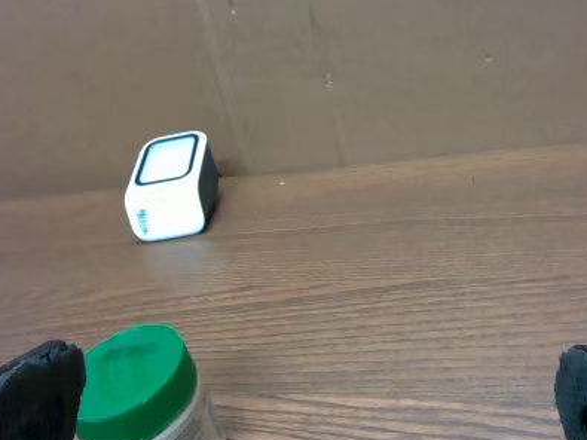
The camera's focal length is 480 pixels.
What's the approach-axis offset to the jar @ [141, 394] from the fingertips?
10.1 centimetres
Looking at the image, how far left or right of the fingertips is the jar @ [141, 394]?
9.3 centimetres left
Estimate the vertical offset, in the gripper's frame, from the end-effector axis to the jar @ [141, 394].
11.9 centimetres down
